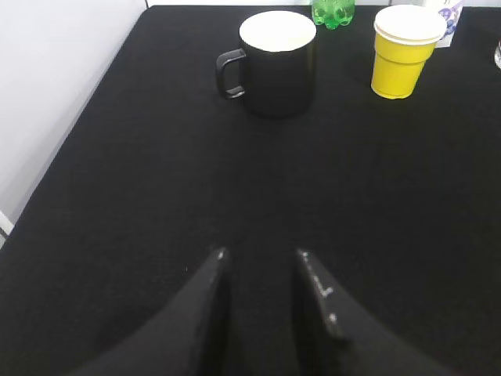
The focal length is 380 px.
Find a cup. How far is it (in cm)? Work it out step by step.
Position in the image: (275, 54)
Edge pixels: (216, 63), (315, 64)
Size in pixels = √((315 − 216)² + (64 − 63)²) = 99 px
Physical size ≈ 10.5 cm
Distance from the camera = focal length × physical size ÷ size in pixels = 380 × 10.5 ÷ 99 = 40.3 cm
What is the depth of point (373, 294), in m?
0.292
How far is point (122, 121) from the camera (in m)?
0.436
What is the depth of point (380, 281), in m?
0.298
